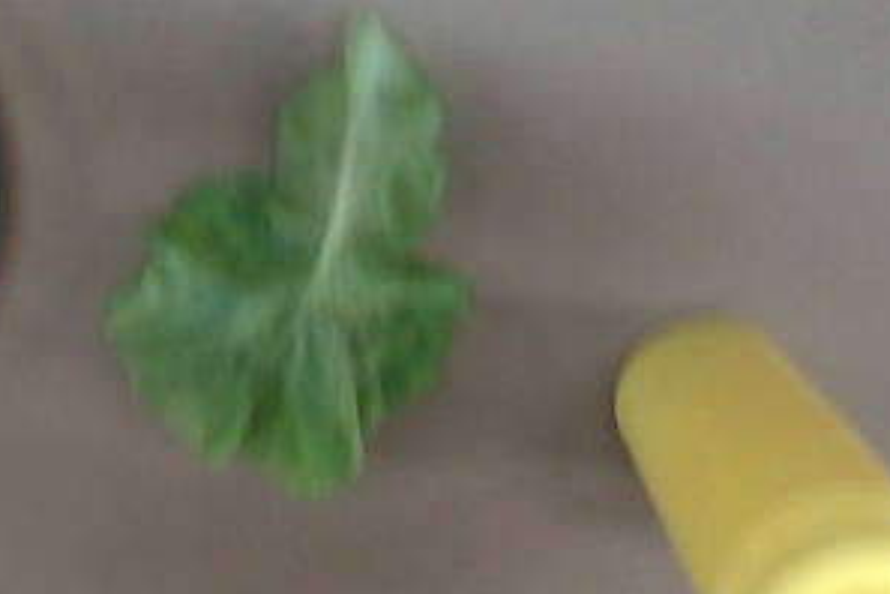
Prompt: Looking at a transparency of this image from its reverse side, is the leaf to the right or left?
Response: right

Prompt: Which way should the wrist camera pan, right or left, to bring the leaf to the middle of the image?
Response: left

